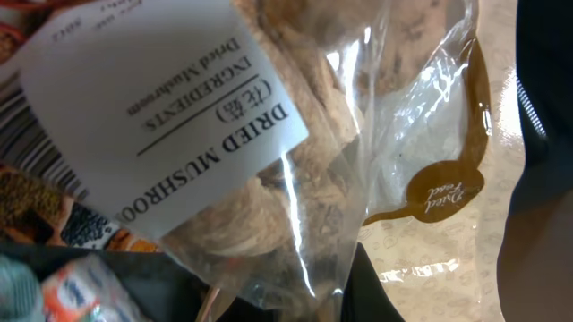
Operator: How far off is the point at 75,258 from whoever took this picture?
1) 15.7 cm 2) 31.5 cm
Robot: 2
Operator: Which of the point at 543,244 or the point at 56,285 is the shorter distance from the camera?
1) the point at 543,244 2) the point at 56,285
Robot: 2
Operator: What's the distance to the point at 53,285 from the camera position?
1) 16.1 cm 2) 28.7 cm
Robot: 2
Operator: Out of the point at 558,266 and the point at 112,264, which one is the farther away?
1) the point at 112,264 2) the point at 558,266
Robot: 2
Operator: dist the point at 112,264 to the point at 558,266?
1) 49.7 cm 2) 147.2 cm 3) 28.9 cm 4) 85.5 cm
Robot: 4
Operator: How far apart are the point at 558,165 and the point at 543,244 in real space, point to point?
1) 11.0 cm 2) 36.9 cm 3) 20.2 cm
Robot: 3
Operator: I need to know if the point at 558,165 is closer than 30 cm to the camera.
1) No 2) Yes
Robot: 1
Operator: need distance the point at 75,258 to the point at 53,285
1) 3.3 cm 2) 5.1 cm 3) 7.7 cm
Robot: 1
